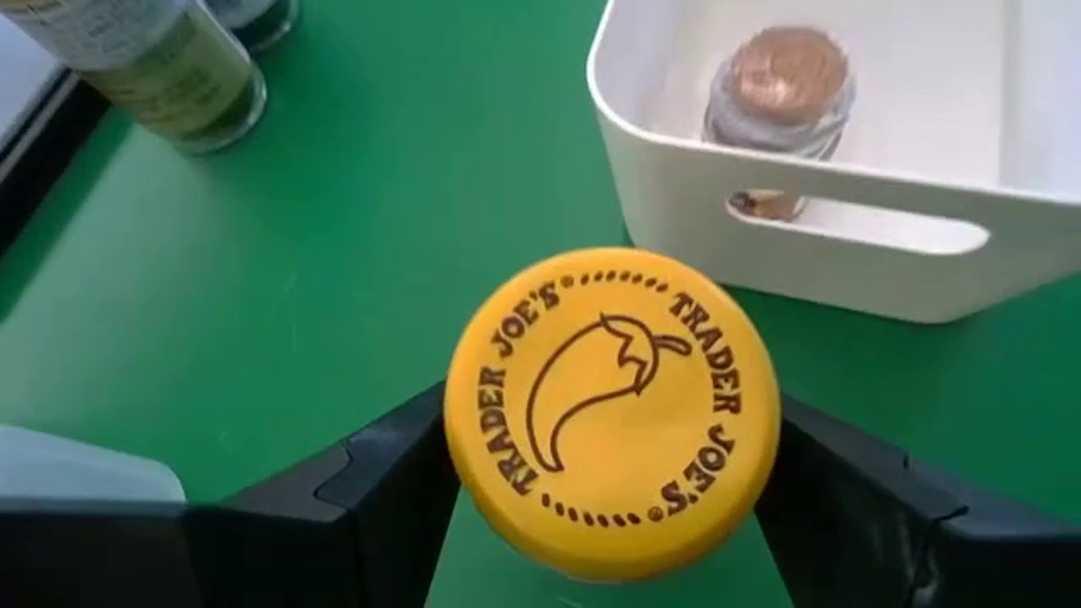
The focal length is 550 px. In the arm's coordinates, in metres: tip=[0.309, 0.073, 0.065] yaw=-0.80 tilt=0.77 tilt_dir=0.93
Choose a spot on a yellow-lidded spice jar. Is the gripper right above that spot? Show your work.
Yellow-lidded spice jar: pixel (612, 411)
Spot straight below the gripper: (595, 405)
Error right in the image ≈ 0.004 m
Error up in the image ≈ -0.010 m
Image right, in the arm's axes = (cos(yaw), sin(yaw)) = (cos(-0.80), sin(-0.80)) = (0.697, -0.717)
Image up, in the arm's axes = (-sin(yaw), cos(yaw)) = (0.717, 0.697)
Move = error right × image right + error up × image up = 0.004 × (0.697, -0.717) + (-0.010) × (0.717, 0.697) = (-0.004, -0.010) m
Target = tip + move = (0.309, 0.073) + (-0.004, -0.010) = (0.305, 0.063) m
Distance to move = √((-0.004)² + (-0.010)²) = 0.011 m
Lined up (within 0.02 m)? 0.011 < 0.02, so yes
